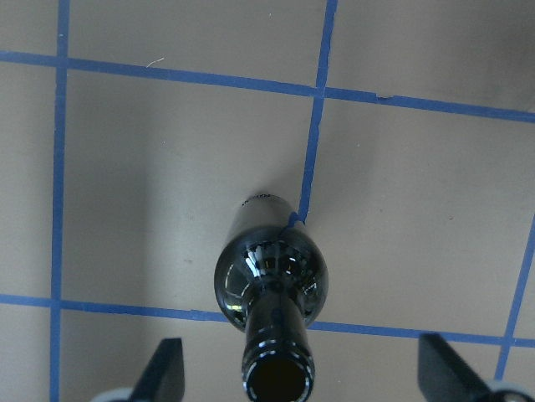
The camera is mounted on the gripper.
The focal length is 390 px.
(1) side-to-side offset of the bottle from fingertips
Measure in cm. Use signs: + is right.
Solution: -1.1
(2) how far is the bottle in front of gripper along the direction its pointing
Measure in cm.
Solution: 5.6
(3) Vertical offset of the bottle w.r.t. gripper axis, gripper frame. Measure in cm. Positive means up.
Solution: 0.9
